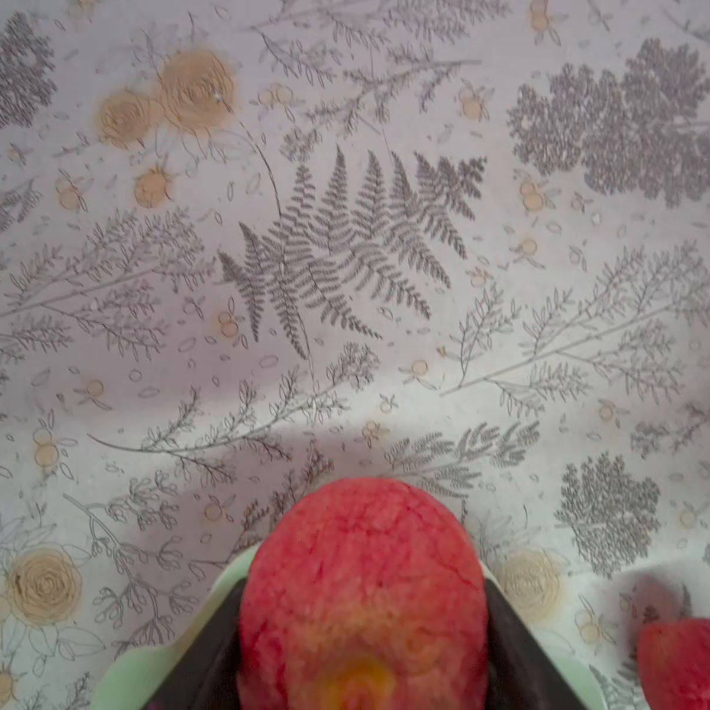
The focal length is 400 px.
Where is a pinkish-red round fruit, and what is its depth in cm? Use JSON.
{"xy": [364, 612], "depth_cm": 6.9}
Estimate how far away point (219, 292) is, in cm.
21.9
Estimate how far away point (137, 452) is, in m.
0.216
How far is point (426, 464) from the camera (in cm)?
22.0
